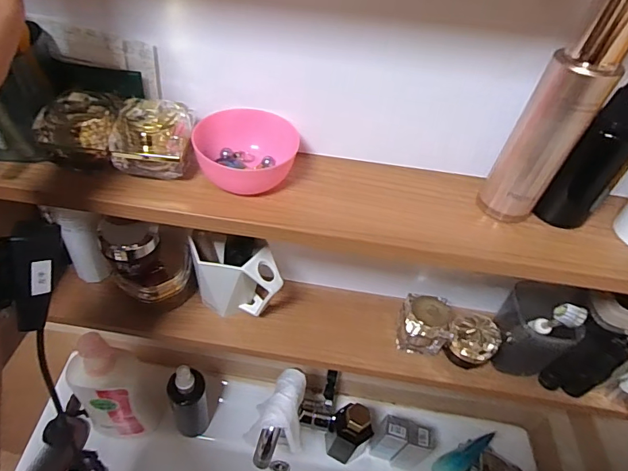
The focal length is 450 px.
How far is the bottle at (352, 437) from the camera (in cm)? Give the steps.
Opposite edges: (348, 403), (348, 463)
Real size ≈ 9.4 cm
Size in the image = 463 - 403 = 60 px
Depth = focal length * real size / size in the image = 450 * 9.4 / 60 = 70.5 cm
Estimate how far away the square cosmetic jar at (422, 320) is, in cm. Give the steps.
Opposite edges: (425, 295), (425, 354)
Real size ≈ 6.5 cm
Size in the image = 354 - 295 = 59 px
Depth = focal length * real size / size in the image = 450 * 6.5 / 59 = 49.6 cm
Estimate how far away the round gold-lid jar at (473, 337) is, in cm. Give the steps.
Opposite edges: (484, 315), (464, 368)
Real size ≈ 6.1 cm
Size in the image = sqrt((484 - 464)^2 + (368 - 315)^2) = 57 px
Depth = focal length * real size / size in the image = 450 * 6.1 / 57 = 48.2 cm
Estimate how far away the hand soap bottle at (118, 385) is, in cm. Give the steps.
Opposite edges: (84, 334), (146, 436)
Real size ≈ 18.2 cm
Size in the image = sqrt((146 - 84)^2 + (436 - 334)^2) = 119 px
Depth = focal length * real size / size in the image = 450 * 18.2 / 119 = 68.8 cm
